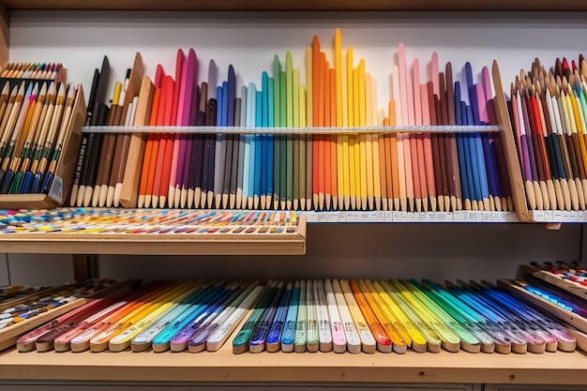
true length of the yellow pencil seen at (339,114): 19.5 cm
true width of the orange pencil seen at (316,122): 0.8 cm
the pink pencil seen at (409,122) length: 18.3 cm
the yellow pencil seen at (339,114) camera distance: 39.7 cm
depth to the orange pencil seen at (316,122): 39.8 cm
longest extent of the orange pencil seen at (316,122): 18.2 cm
